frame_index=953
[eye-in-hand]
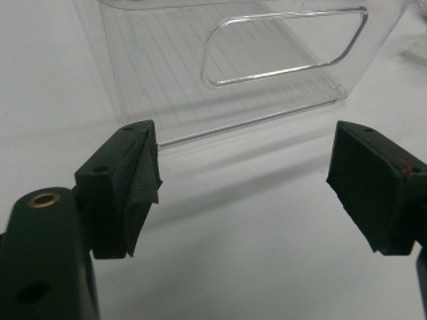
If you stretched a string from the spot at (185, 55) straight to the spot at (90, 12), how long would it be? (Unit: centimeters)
8.1 centimetres
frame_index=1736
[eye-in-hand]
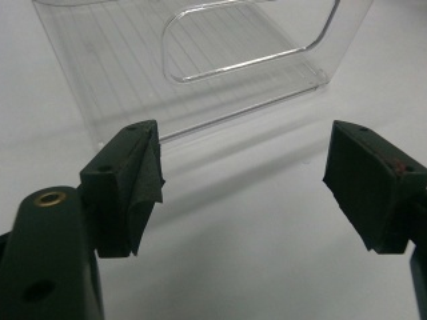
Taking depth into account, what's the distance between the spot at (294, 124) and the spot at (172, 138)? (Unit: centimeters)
7.3 centimetres
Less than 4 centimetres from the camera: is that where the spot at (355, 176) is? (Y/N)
N
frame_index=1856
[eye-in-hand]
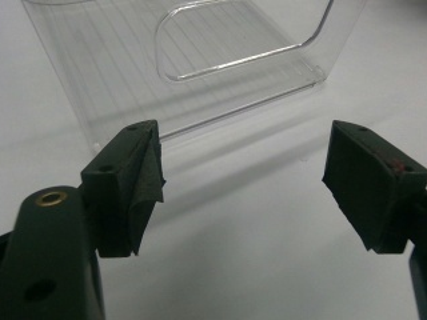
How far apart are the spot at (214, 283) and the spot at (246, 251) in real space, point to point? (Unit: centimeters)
2.0 centimetres
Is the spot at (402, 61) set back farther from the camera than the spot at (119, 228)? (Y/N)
Y
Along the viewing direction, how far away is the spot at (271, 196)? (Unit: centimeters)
14.4 centimetres
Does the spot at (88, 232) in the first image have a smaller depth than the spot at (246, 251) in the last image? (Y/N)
Y
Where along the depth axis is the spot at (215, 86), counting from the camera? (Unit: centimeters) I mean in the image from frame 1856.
18.2 centimetres
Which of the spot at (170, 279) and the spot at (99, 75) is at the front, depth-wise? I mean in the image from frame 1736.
The spot at (170, 279)
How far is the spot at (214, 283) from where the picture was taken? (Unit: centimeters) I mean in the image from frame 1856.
11.9 centimetres
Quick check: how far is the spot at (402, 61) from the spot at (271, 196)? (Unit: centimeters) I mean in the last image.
16.9 centimetres
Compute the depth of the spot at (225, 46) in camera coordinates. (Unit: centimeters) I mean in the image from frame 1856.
20.5 centimetres
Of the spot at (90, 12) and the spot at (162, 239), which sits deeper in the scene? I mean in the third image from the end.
The spot at (90, 12)
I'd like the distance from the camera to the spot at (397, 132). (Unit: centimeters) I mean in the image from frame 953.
19.1 centimetres
